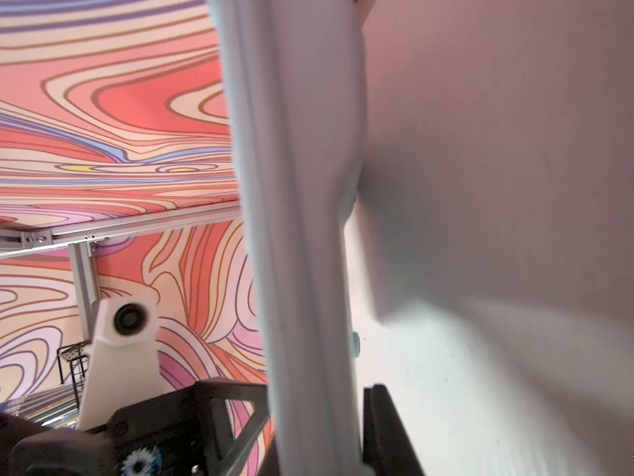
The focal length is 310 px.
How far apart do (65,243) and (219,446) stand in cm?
58.5

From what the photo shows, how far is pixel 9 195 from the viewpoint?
434 mm

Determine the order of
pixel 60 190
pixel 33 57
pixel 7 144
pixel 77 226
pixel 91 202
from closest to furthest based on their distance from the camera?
1. pixel 33 57
2. pixel 7 144
3. pixel 60 190
4. pixel 91 202
5. pixel 77 226

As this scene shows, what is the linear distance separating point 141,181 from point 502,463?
50.4cm

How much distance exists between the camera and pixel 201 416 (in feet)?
0.803

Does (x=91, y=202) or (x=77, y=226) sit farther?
(x=77, y=226)

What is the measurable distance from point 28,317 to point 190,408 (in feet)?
1.967

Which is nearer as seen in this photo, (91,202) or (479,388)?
(479,388)

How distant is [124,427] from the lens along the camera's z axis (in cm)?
22.0

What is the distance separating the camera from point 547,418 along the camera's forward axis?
0.227ft

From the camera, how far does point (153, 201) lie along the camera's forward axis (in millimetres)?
590

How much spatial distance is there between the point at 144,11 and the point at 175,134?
6.41 inches

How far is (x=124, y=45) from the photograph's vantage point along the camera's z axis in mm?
186

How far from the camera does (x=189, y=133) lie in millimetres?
317

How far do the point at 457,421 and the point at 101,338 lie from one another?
24.0 centimetres

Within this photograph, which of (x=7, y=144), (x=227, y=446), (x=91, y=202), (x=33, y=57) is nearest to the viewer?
(x=33, y=57)

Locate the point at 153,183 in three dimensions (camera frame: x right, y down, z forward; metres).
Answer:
(-0.241, -0.077, 0.480)

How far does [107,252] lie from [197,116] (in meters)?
0.522

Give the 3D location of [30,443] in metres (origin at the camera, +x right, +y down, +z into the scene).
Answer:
(-0.146, 0.098, 0.175)

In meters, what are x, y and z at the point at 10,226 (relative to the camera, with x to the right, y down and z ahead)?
(-0.524, -0.020, 0.579)

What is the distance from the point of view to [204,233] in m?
0.714

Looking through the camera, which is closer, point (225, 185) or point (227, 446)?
point (227, 446)

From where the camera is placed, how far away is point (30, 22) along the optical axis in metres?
0.163
